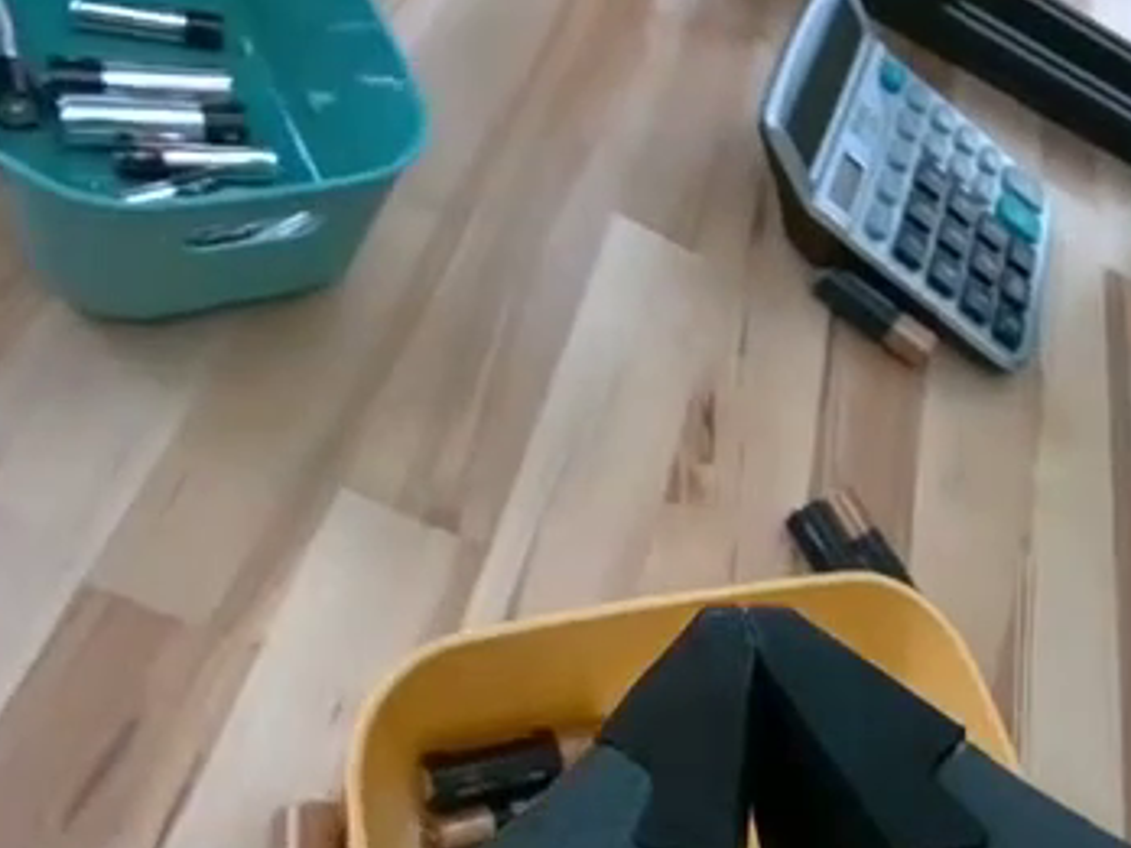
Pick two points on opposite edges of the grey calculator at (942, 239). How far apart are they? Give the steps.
True size: about 14.6 cm
Opposite edges: (778, 66), (1036, 337)
Size in pixels = sqrt((1036 - 778)^2 + (337 - 66)^2) = 374 px
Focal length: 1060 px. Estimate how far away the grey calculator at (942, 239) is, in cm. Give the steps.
Depth = focal length * true size / size in pixels = 1060 * 14.6 / 374 = 41.4 cm
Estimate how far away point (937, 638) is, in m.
0.270
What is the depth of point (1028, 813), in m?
0.064
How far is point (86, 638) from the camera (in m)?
0.240
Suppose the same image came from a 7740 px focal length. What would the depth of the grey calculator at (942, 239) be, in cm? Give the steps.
Depth = focal length * true size / size in pixels = 7740 * 14.6 / 374 = 302.1 cm
